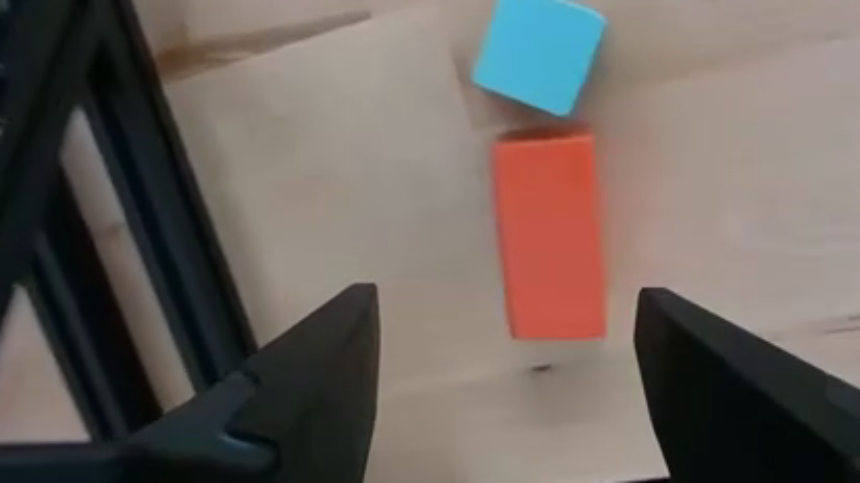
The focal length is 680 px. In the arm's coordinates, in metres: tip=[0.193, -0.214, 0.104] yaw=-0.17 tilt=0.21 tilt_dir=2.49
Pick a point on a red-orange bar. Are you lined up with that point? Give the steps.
Red-orange bar: at (550, 234)
Where the gripper would land: (556, 191)
Gap right in the picture: about -0.001 m
Gap up in the picture: about -0.013 m
Picture right, in the arm's axes = (cos(yaw), sin(yaw)) = (cos(-0.17), sin(-0.17)) = (0.986, -0.169)
Picture up, in the arm's axes = (-sin(yaw), cos(yaw)) = (0.169, 0.986)
Move = gap right * picture right + gap up * picture up = -0.001 * (0.986, -0.169) + (-0.013) * (0.169, 0.986) = (-0.003, -0.013) m
Goal = tip + move = (0.193, -0.214) + (-0.003, -0.013) = (0.190, -0.227) m
Length of the move = sqrt((-0.003)^2 + (-0.013)^2) = 0.013 m
Lined up (within 0.02 m)? 0.013 < 0.02, so yes
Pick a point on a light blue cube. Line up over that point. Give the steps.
Light blue cube: at (536, 51)
Where the gripper would land: (556, 191)
Gap right in the picture: about -0.006 m
Gap up in the picture: about 0.040 m
Picture right, in the arm's axes = (cos(yaw), sin(yaw)) = (cos(-0.17), sin(-0.17)) = (0.986, -0.169)
Picture up, in the arm's axes = (-sin(yaw), cos(yaw)) = (0.169, 0.986)
Move = gap right * picture right + gap up * picture up = -0.006 * (0.986, -0.169) + 0.040 * (0.169, 0.986) = (0.001, 0.040) m
Goal = tip + move = (0.193, -0.214) + (0.001, 0.040) = (0.194, -0.174) m
Length of the move = sqrt(0.001^2 + 0.040^2) = 0.040 m
Lined up already (within 0.02 m)? 0.040 >= 0.02, so no
